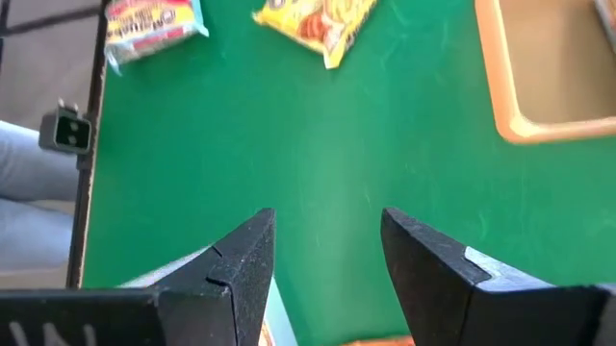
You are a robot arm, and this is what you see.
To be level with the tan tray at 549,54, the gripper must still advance 9.1 inches.
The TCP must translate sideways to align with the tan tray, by 8.9 inches right.
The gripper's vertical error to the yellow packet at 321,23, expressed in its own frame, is 3.5 inches up.
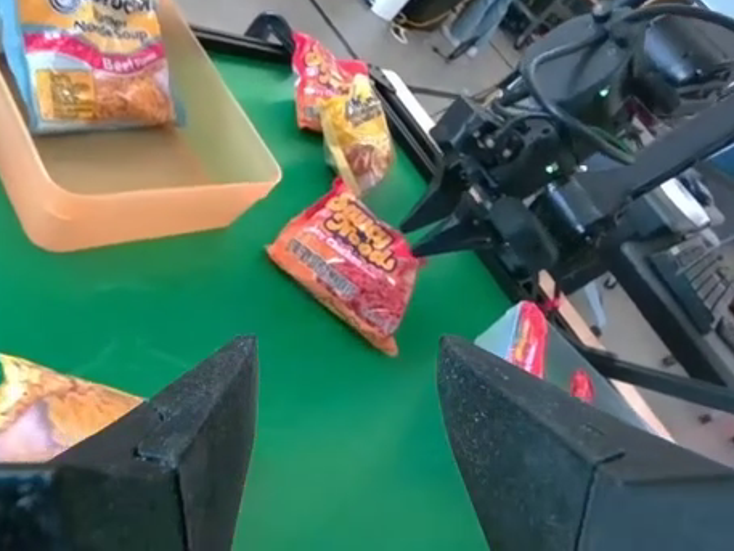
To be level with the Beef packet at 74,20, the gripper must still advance 12.3 inches.
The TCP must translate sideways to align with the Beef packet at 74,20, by 6.9 inches left.
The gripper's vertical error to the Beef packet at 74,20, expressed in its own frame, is 3.8 inches up.
